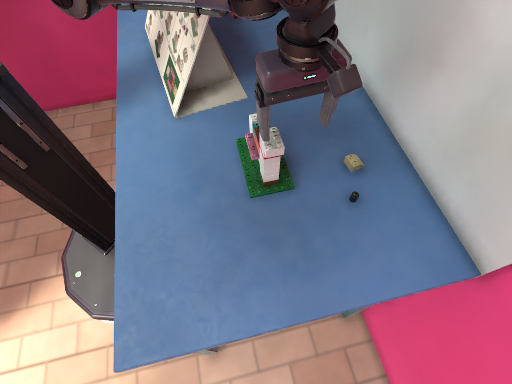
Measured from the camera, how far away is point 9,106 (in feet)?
1.856

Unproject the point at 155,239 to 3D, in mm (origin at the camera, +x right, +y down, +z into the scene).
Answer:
(-194, 92, 559)

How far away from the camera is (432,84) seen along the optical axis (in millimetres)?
531

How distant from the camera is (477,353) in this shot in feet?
1.895

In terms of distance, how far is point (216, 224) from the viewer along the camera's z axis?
572 mm

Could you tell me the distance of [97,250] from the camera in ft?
3.390

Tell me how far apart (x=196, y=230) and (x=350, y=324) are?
86.3cm

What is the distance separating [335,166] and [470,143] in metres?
0.240

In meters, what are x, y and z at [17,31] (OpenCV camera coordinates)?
(-1.131, -0.761, 1.372)

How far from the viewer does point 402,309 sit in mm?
830

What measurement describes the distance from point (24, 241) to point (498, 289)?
1.706 m

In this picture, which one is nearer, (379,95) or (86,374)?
(379,95)

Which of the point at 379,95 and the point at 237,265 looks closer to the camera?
the point at 237,265

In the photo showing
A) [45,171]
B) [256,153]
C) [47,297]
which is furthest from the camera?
[47,297]

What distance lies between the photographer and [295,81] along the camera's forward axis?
0.352 metres

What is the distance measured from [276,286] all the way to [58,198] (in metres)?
0.626

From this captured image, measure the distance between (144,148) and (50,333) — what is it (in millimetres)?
973

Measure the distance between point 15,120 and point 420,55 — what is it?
0.803m

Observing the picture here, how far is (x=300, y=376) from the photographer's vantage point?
1.046 meters

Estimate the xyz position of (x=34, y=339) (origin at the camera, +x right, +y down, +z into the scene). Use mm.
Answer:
(-863, 575, 1128)

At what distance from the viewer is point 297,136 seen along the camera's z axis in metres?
0.681

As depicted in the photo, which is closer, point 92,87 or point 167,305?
point 167,305

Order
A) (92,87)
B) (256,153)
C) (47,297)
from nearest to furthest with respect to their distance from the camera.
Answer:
(256,153), (47,297), (92,87)
